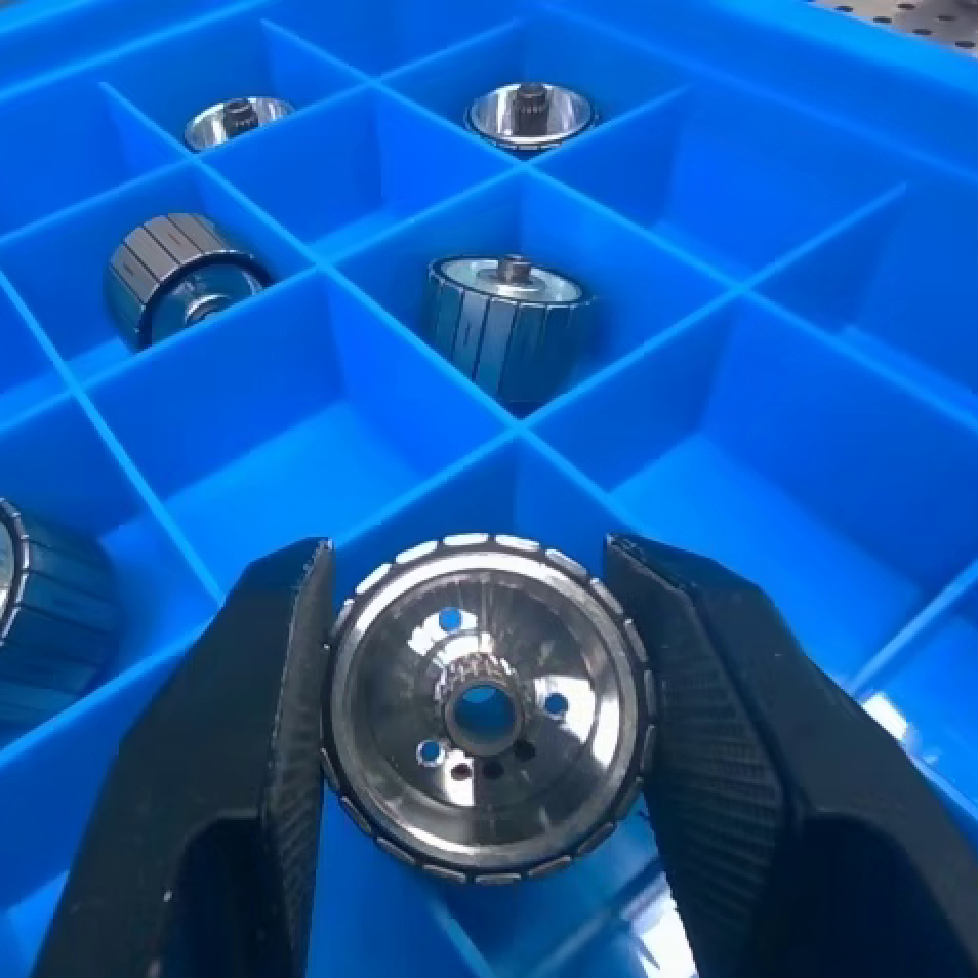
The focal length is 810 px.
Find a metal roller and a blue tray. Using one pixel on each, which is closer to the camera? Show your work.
Metal roller: at (489, 737), depth ≈ 8.0 cm
Blue tray: at (798, 206), depth ≈ 17.4 cm
Depths: 8.0 < 17.4
Closer: metal roller
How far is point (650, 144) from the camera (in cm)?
18.9
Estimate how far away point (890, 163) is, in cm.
15.5
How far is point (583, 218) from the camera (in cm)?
16.3
